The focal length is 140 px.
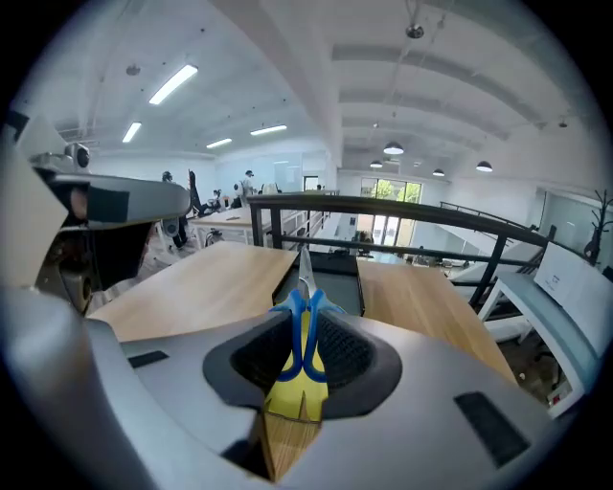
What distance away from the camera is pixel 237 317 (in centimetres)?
31.4

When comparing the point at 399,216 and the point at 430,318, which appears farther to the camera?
the point at 399,216

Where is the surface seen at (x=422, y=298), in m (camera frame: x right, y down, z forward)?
(0.362, 0.175, 0.366)

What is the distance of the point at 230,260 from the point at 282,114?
191.39 inches

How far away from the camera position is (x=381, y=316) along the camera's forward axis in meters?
0.324

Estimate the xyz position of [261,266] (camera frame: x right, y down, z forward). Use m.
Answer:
(-0.174, 0.094, 0.543)

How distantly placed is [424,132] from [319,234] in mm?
4848

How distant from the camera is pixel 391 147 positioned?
9.122 ft

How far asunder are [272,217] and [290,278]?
0.474 metres

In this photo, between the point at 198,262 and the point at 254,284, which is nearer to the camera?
the point at 254,284

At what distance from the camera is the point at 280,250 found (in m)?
0.691

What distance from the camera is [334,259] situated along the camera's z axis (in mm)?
459

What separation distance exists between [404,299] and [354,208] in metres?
0.425

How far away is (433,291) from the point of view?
38.8cm

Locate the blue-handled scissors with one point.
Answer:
[304,325]

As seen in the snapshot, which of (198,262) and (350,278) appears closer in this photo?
(350,278)

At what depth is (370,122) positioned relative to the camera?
3.536 meters

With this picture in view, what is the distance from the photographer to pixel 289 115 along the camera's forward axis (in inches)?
137.18
